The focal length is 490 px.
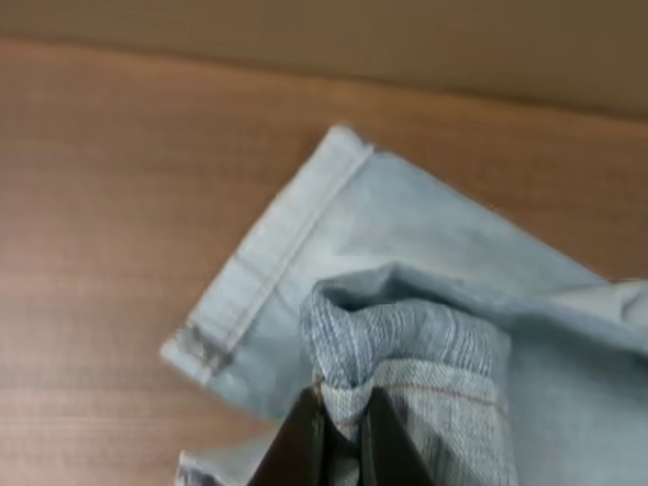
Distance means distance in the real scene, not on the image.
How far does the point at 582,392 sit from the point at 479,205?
137mm

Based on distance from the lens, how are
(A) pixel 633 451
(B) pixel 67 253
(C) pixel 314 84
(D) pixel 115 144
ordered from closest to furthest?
(A) pixel 633 451 → (B) pixel 67 253 → (D) pixel 115 144 → (C) pixel 314 84

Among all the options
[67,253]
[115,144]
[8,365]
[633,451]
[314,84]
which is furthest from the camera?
[314,84]

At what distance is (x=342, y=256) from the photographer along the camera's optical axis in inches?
12.28

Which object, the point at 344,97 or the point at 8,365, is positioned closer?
the point at 8,365

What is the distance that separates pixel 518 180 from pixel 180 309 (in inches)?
9.80

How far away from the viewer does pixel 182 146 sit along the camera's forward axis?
0.348m

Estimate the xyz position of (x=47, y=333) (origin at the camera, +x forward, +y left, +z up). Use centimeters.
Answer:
(29.4, 16.1, -5.3)

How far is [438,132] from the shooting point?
364 millimetres

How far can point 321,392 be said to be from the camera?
0.295ft

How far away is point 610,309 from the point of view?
291 mm

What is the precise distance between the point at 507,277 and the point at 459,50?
16.3cm

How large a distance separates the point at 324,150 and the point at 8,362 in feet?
0.756

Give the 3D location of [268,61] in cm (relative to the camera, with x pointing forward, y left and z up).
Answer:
(37.4, 4.1, 13.8)

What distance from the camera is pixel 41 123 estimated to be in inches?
13.74

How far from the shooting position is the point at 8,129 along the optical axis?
34.5cm

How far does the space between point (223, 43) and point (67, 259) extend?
7.30 inches

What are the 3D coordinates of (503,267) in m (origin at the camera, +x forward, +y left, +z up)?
(0.312, -0.116, -0.016)

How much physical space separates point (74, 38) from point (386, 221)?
0.891ft

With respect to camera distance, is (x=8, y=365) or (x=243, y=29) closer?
(x=8, y=365)

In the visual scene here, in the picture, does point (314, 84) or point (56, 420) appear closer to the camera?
point (56, 420)

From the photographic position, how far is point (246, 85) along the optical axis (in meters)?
0.371

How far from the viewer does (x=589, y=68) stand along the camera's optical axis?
0.342 metres
